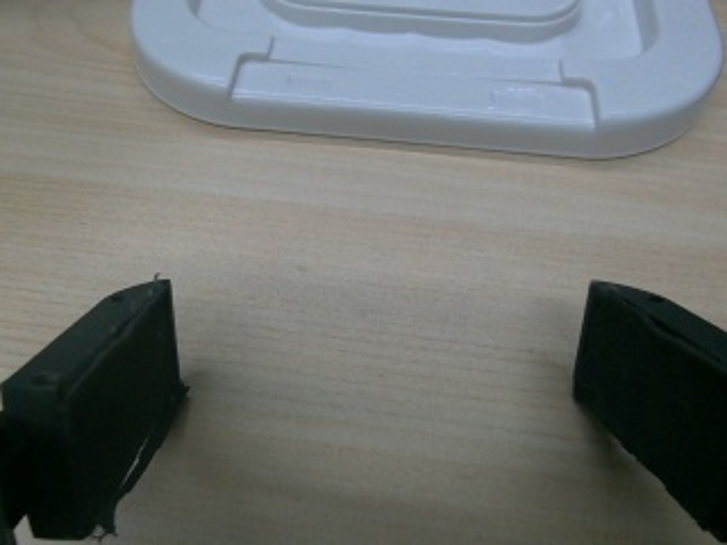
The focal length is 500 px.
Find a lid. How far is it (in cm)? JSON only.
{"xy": [421, 69], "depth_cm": 13.8}
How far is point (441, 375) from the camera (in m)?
0.10
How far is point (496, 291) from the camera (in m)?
0.11
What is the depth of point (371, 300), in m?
0.11
